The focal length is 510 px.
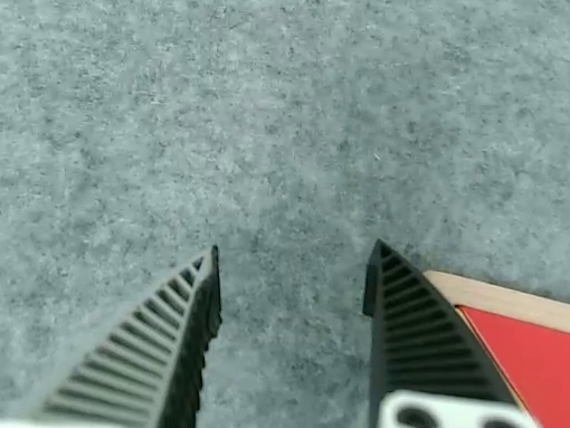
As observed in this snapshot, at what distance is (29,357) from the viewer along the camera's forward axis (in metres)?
0.15

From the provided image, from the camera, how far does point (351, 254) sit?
16.7cm

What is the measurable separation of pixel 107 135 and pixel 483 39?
0.460ft

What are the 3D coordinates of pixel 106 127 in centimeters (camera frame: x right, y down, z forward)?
(-5.9, -2.9, 16.6)

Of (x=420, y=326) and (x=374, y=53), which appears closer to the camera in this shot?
(x=420, y=326)

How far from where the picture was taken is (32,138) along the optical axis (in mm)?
162

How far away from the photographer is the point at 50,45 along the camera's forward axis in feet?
0.56

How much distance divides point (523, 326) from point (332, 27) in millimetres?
119

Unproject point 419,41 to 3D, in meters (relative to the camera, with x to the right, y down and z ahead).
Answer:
(0.050, -0.063, 0.188)

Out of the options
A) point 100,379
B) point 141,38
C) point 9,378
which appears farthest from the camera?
point 141,38

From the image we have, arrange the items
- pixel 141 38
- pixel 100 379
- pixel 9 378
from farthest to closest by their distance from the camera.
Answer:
pixel 141 38, pixel 9 378, pixel 100 379

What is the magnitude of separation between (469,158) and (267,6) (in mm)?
91

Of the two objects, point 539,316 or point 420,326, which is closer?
point 420,326

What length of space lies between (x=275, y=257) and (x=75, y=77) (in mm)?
91

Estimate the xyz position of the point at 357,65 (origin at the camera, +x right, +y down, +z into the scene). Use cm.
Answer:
(2.6, -5.4, 18.2)

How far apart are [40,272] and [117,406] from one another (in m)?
0.09

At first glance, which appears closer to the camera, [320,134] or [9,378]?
[9,378]

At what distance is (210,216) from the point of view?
0.16 m

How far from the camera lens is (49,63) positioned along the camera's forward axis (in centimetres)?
16.8

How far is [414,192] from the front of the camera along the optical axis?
6.85 inches

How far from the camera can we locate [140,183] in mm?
163

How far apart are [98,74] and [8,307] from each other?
0.263 feet

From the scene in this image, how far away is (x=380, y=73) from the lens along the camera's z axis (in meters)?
0.18
